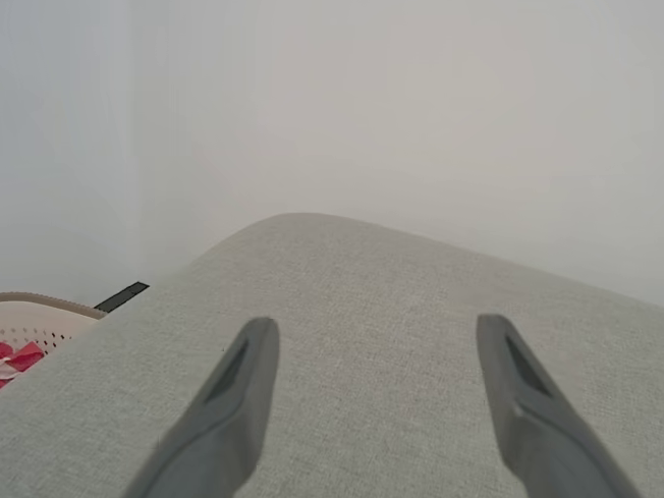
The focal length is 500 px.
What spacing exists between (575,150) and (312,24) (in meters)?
0.375

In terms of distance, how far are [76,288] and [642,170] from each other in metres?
0.877

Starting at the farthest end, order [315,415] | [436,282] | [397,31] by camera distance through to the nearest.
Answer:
1. [397,31]
2. [436,282]
3. [315,415]

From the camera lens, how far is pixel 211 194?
857 mm

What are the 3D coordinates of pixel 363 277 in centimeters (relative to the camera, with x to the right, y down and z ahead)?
(2.8, 2.6, 44.8)

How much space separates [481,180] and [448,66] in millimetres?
150

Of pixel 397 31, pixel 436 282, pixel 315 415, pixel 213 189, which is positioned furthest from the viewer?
pixel 213 189

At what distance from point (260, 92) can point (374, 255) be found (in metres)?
0.368

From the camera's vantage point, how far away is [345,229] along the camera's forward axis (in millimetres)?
551

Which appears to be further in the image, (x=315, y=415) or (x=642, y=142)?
(x=642, y=142)

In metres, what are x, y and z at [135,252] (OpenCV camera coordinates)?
(-0.371, 0.006, 0.996)

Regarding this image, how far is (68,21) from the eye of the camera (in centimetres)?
70.1

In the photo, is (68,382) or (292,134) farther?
(292,134)

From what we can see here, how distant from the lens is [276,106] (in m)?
0.736

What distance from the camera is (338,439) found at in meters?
0.287

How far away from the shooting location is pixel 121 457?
0.271 metres

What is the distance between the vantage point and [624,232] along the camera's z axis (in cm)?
58.5

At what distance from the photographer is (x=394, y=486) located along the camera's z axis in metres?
0.264

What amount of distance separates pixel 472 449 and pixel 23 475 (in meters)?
0.235

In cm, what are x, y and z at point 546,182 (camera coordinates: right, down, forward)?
(26.8, -8.3, 60.4)

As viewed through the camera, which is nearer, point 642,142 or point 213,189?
point 642,142

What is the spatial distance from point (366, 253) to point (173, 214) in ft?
1.708

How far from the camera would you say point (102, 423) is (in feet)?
0.953
